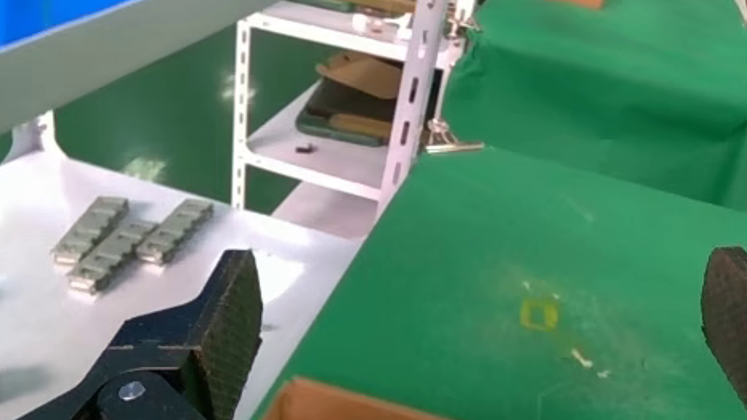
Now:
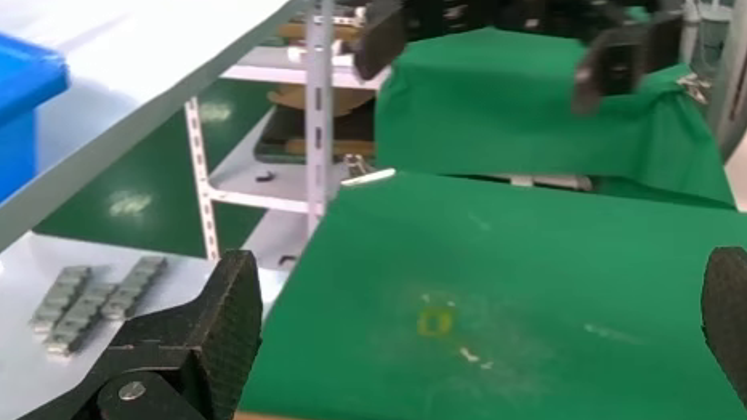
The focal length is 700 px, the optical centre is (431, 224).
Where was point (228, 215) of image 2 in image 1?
[260, 182]
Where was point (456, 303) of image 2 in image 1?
[561, 297]
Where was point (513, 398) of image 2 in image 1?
[639, 417]
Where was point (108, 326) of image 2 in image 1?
[141, 269]
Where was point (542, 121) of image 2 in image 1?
[619, 127]
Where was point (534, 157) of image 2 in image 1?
[610, 165]
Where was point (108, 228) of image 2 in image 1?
hidden
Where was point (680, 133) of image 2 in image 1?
out of view
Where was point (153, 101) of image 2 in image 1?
out of view
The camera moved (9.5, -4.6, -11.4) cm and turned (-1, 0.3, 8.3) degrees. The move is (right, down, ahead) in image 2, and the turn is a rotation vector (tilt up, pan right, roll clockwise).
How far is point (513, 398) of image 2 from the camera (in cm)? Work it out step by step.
Same point in image 1: (639, 417)
Lens distortion: small
With the camera's turn undone = (639, 417) rotated by (1, -0.3, -8.3) degrees = (659, 372)
Shift in x = 659 - 513 = 146 px
Pixels from centre = 659 - 431 = 228 px
Depth = (focal length × move right - pixels from centre × move ahead) / shift = (700 × 9.5 - 228 × (-11.4)) / 146 = (6650 - (-2599.2)) / 146 = 9249.2 / 146 = 63.4 cm
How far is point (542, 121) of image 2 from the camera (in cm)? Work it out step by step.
Same point in image 1: (619, 127)
Lens distortion: small
With the camera's turn undone = (619, 127) rotated by (1, -0.3, -8.3) degrees = (599, 89)
Shift in x = 599 - 542 = 57 px
Pixels from centre = 599 - 431 = 168 px
Depth = (focal length × move right - pixels from centre × move ahead) / shift = (700 × 9.5 - 168 × (-11.4)) / 57 = (6650 - (-1915.2)) / 57 = 8565.2 / 57 = 150.3 cm
